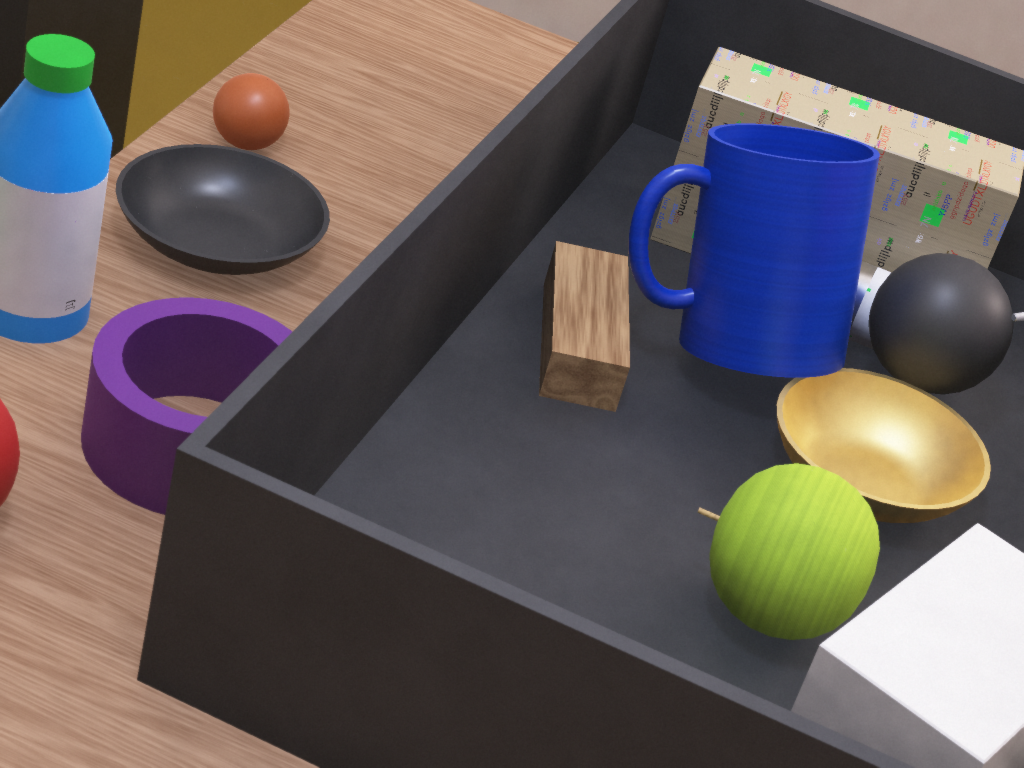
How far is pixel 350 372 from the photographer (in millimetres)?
911

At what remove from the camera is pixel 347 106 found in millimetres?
1237

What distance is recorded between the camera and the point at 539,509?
3.172ft

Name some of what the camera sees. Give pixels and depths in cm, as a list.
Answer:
- bowl [221,208]: 110.9 cm

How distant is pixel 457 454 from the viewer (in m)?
0.986

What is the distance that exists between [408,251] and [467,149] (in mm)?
320

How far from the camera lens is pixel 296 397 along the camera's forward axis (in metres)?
0.848

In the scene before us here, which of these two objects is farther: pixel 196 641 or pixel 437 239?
pixel 437 239

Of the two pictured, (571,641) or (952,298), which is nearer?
(571,641)

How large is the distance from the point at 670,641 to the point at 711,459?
0.142m

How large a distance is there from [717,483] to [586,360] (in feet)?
0.290

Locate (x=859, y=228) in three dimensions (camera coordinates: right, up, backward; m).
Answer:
(0.173, 0.078, -1.033)

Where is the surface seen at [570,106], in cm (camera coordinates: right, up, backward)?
(3.1, 14.9, -111.0)

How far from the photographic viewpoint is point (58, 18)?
7.386 ft

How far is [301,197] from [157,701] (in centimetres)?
36.6

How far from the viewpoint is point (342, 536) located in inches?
29.45

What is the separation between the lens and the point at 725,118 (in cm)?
113.4

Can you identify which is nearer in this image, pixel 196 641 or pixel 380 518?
pixel 196 641
